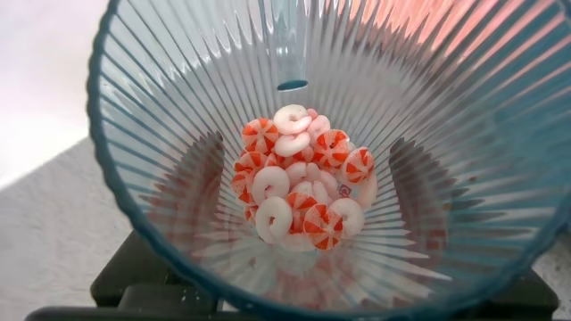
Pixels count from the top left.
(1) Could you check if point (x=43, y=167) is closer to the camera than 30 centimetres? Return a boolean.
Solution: false
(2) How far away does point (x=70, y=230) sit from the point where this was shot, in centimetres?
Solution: The camera is 35.8 centimetres from point (x=70, y=230).
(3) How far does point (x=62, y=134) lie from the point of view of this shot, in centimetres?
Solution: Roughly 38.9 centimetres.
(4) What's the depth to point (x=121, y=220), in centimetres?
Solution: 33.8 centimetres or so.
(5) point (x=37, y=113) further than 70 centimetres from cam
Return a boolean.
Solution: false
